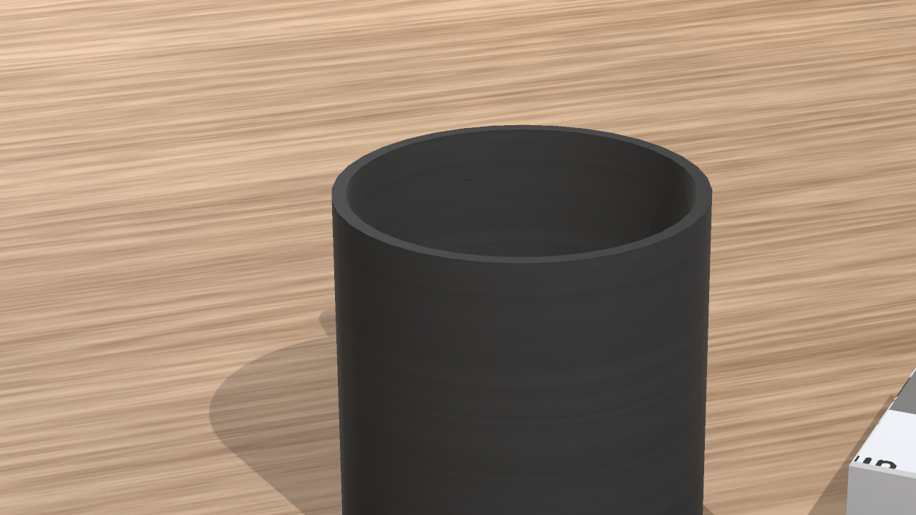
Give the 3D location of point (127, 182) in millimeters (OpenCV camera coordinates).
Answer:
(-98, -22, 748)

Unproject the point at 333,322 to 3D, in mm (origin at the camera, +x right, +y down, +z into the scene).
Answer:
(-32, 17, 653)

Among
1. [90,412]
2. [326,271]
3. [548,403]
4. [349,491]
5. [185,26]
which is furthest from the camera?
[185,26]

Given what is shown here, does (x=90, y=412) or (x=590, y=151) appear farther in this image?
(x=90, y=412)

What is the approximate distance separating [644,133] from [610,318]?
0.957 feet

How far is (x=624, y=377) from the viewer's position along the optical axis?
0.503 metres

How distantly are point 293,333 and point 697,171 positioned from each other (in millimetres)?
152

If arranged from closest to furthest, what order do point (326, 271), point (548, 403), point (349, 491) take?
point (548, 403)
point (349, 491)
point (326, 271)

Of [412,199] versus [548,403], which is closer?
[548,403]

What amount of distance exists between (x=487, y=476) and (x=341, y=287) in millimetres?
50

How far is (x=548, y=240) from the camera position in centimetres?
56.8

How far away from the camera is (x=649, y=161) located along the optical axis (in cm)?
54.7

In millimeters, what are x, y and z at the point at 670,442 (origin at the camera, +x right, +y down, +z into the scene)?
(44, 38, 518)

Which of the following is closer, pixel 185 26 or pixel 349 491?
pixel 349 491

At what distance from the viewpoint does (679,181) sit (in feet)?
1.764

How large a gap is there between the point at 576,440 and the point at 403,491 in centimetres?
3.9

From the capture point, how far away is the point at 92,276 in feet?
2.241

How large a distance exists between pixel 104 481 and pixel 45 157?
217 mm

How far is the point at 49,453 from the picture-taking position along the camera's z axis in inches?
23.08

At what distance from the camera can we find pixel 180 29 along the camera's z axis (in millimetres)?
886

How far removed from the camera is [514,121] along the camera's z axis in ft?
2.606

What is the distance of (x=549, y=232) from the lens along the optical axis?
0.567m

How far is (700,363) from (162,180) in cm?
26.9
